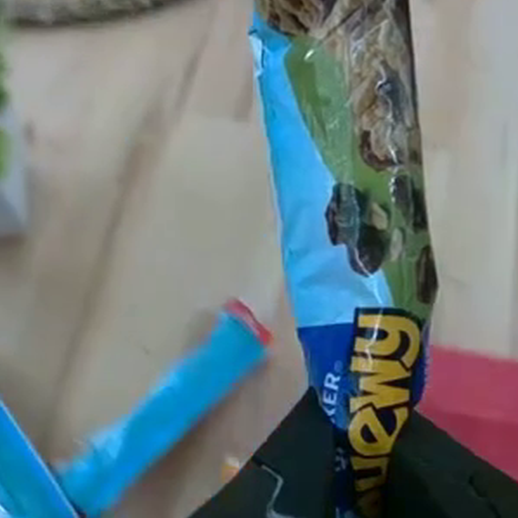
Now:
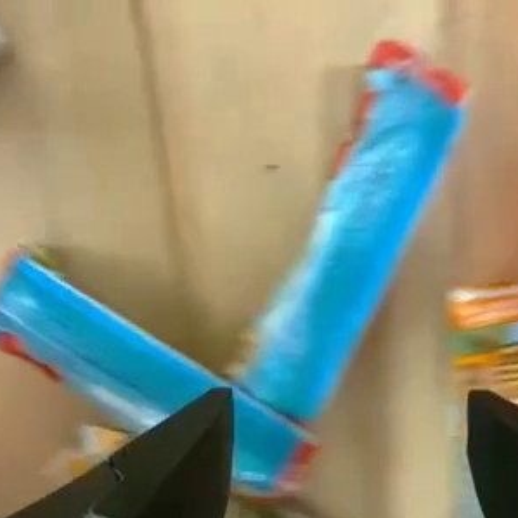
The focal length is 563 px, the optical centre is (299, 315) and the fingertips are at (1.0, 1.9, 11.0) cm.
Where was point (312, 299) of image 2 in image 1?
[130, 426]
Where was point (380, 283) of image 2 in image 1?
[175, 430]
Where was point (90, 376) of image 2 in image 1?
out of view
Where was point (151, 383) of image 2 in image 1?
out of view
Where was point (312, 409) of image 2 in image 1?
[95, 506]
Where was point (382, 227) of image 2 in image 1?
[188, 393]
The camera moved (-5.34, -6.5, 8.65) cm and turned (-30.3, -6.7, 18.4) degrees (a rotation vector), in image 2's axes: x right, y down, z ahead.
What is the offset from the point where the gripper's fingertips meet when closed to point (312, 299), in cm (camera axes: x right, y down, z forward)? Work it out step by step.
In image 1: (130, 426)
Lens distortion: small
With the camera's turn undone = (130, 426) rotated by (30.3, 6.7, -18.4) degrees = (193, 164)
Parallax in y = 164 - 299 = -135 px
Pixels from centre = 164 - 315 = -151 px
Depth = (focal length * move down - pixels from centre * move ahead) / parallax = (563 * (-6.5) - (-151) * 8.65) / (-135) = (-3659.5 - (-1306.15)) / (-135) = -2353.35 / (-135) = 17.4 cm
Right of the camera = (x - centre x) * depth / focal length = (312 - 299) * 17.4 / 563 = 0.4 cm
Down from the camera = (y - centre y) * depth / focal length = (299 - 315) * 17.4 / 563 = -0.5 cm
From the fingertips = (right, down, depth) - fingertips = (0.4, -0.5, 17.4) - (1.0, 1.9, 11.0) = (-0.6, -2.4, 6.4) cm
Between the fingers? no
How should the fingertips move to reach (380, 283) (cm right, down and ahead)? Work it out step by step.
In image 1: (175, 430)
Lens distortion: small
With the camera's turn undone = (175, 430) rotated by (30.3, 6.7, -18.4) degrees = (235, 153)
Parallax in x = 235 - 380 = -145 px
Pixels from centre = 235 - 299 = -64 px
Depth = (focal length * move right - pixels from centre * move ahead) / parallax = (563 * (-5.34) - (-64) * 8.65) / (-145) = (-3006.42 - (-553.6)) / (-145) = -2452.82 / (-145) = 16.9 cm
Right of the camera = (x - centre x) * depth / focal length = (380 - 299) * 16.9 / 563 = 2.4 cm
Down from the camera = (y - centre y) * depth / focal length = (283 - 315) * 16.9 / 563 = -1.0 cm
From the fingertips = (right, down, depth) - fingertips = (2.4, -1.0, 16.9) - (1.0, 1.9, 11.0) = (1.4, -2.9, 5.9) cm
Between the fingers? no
